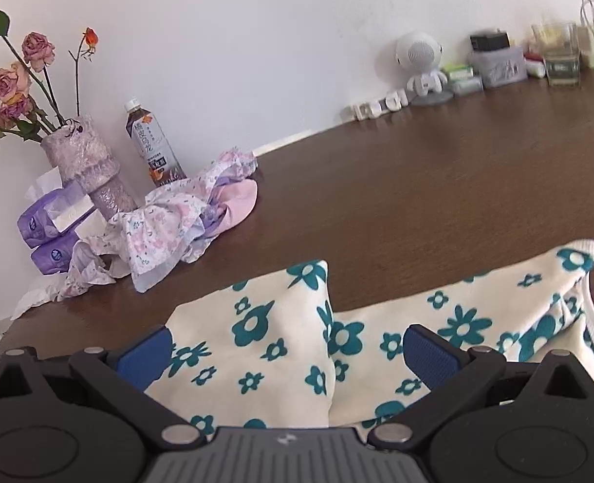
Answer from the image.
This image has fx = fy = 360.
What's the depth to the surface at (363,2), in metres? Approx. 0.562m
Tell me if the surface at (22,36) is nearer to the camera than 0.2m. No
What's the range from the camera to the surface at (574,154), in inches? Approx. 11.6in
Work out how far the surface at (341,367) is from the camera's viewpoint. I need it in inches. Approx. 7.9in
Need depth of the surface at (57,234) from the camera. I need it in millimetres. Approx. 516mm
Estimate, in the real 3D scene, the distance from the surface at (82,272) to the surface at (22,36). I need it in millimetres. Approx. 584mm
